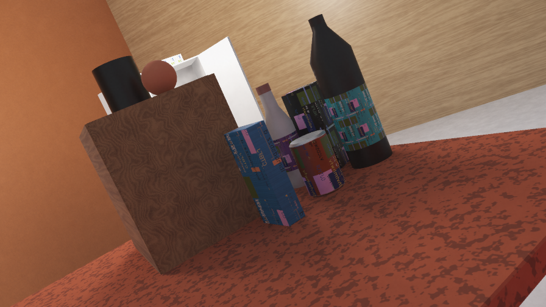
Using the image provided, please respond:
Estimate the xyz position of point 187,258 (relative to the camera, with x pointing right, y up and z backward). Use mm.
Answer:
(-154, -190, -772)

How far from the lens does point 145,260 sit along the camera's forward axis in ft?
2.897

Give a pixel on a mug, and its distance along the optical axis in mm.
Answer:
[120, 83], 822 mm

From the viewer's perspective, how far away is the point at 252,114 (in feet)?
8.193

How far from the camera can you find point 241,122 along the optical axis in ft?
8.522

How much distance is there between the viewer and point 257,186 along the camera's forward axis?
2.439 ft

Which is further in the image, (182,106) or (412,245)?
(182,106)

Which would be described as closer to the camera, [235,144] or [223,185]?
[235,144]

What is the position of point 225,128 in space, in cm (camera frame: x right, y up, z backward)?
(-9.1, 4.8, -81.4)

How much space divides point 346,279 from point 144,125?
453 mm

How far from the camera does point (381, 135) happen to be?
85.0 cm

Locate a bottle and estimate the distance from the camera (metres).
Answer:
(347,97), 0.826 metres

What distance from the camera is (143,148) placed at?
0.746 metres

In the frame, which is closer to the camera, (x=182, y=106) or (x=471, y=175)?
(x=471, y=175)

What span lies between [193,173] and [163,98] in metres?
0.146

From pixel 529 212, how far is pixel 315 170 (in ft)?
1.261

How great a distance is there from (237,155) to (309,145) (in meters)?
0.131

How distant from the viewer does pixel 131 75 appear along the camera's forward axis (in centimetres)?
83.4

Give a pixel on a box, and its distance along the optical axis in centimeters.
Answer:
[264, 174], 70.2 centimeters

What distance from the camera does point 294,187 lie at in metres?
0.929
